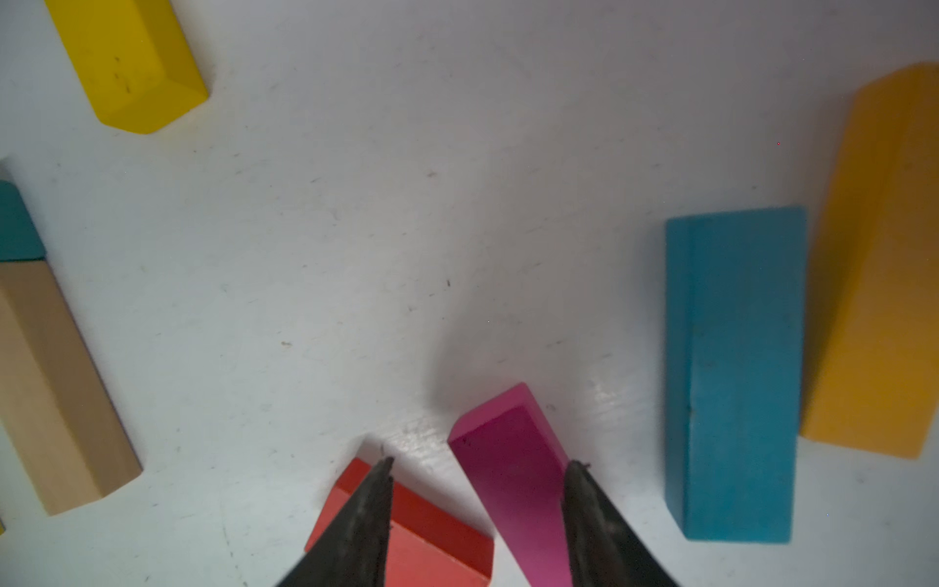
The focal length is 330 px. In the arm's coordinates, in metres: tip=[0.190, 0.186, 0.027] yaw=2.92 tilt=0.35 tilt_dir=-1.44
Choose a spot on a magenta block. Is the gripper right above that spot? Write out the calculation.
Magenta block: pixel (514, 468)
Spot straight below the gripper: (487, 477)
Offset right in the image: about 0.008 m
Offset up in the image: about 0.003 m
Image right, in the arm's axes = (cos(yaw), sin(yaw)) = (cos(2.92), sin(2.92)) = (-0.976, 0.220)
Image up, in the arm's axes = (-sin(yaw), cos(yaw)) = (-0.220, -0.976)
Move = offset right * image right + offset up * image up = 0.008 * (-0.976, 0.220) + 0.003 * (-0.220, -0.976) = (-0.008, -0.001) m
New position = tip + move = (0.190, 0.186) + (-0.008, -0.001) = (0.182, 0.185) m
Distance to move = sqrt((-0.008)^2 + (-0.001)^2) = 0.008 m
Lined up (within 0.02 m)? 0.008 < 0.02, so yes
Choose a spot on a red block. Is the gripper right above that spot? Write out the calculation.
Red block: pixel (407, 522)
Spot straight below the gripper: (487, 477)
Offset right in the image: about -0.027 m
Offset up in the image: about -0.025 m
Image right, in the arm's axes = (cos(yaw), sin(yaw)) = (cos(2.92), sin(2.92)) = (-0.976, 0.220)
Image up, in the arm's axes = (-sin(yaw), cos(yaw)) = (-0.220, -0.976)
Move = offset right * image right + offset up * image up = -0.027 * (-0.976, 0.220) + (-0.025) * (-0.220, -0.976) = (0.032, 0.018) m
New position = tip + move = (0.190, 0.186) + (0.032, 0.018) = (0.222, 0.204) m
Distance to move = sqrt(0.032^2 + 0.018^2) = 0.037 m
Lined up (within 0.02 m)? 0.037 >= 0.02, so no
